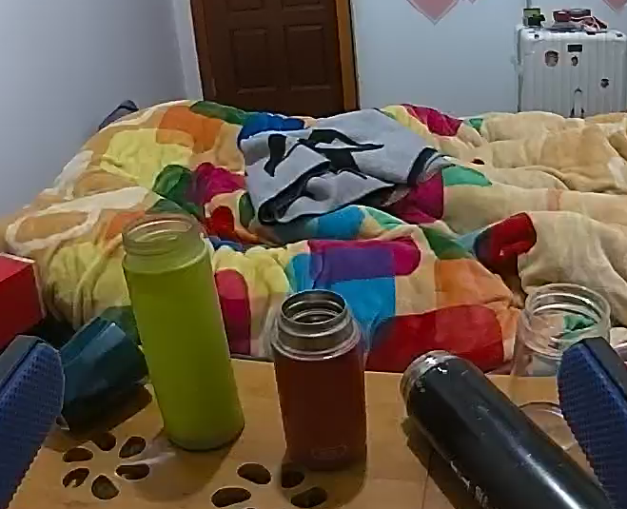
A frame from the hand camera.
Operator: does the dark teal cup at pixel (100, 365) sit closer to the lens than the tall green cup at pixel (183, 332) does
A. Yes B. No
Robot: B
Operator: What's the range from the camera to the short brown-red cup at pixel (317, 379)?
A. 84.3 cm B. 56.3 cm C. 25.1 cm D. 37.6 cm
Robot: D
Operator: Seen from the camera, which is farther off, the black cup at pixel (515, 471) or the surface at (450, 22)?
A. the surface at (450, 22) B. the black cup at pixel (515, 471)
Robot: A
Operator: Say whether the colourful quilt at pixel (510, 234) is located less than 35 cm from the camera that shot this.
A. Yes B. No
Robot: B
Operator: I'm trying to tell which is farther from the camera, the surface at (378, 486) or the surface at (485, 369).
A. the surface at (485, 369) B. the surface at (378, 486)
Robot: A
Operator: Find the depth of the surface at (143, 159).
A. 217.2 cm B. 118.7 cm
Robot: B
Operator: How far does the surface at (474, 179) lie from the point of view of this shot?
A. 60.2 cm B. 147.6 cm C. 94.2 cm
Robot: C
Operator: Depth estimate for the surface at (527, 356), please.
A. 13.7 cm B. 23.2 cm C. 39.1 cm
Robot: C
